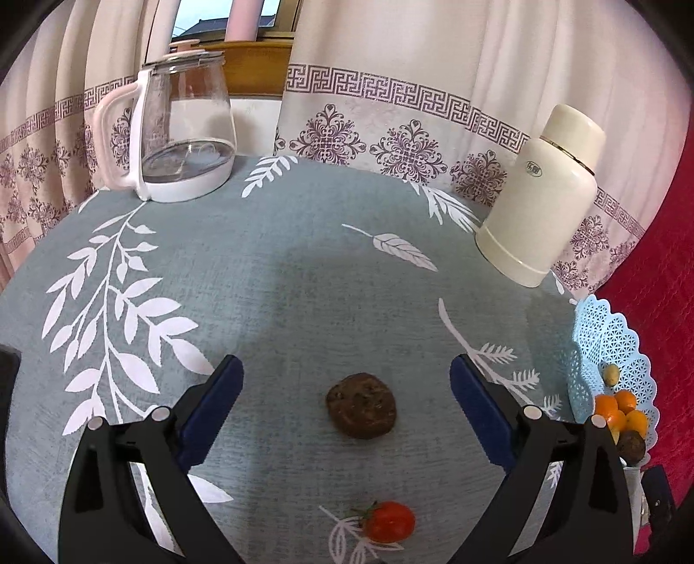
Looking at this photo, would you say the surface at (x=270, y=168) is nearer to the camera than the surface at (x=352, y=503)? (yes/no)
Answer:
no
If I'm looking through this camera, how far away is the surface at (x=352, y=210) (millimeters)? Roughly is fine.
Answer:
319
Is the surface at (x=361, y=384) further away from the camera than the surface at (x=211, y=124)? (yes/no)
Answer:
no
Can you measure the surface at (x=196, y=355) to the surface at (x=352, y=503) (millimeters)? Roughly is fine.
Answer:
134
